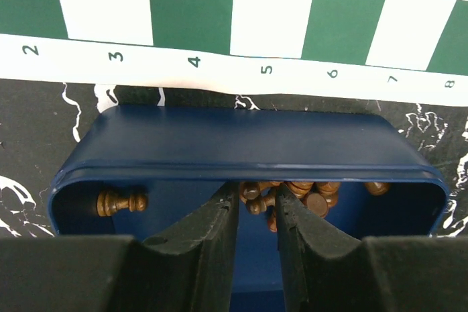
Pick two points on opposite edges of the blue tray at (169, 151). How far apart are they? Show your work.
True span: about 16.4 cm
Opposite edges: (58, 172), (438, 172)
Apparent span = 438 - 58 = 380 px
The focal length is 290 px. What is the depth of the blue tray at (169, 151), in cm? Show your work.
Depth = focal length * true span / apparent span = 290 * 16.4 / 380 = 12.5 cm
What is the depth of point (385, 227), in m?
0.193
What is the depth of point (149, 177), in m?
0.112
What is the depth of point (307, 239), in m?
0.075
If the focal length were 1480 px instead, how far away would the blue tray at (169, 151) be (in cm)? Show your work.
Depth = focal length * true span / apparent span = 1480 * 16.4 / 380 = 63.9 cm
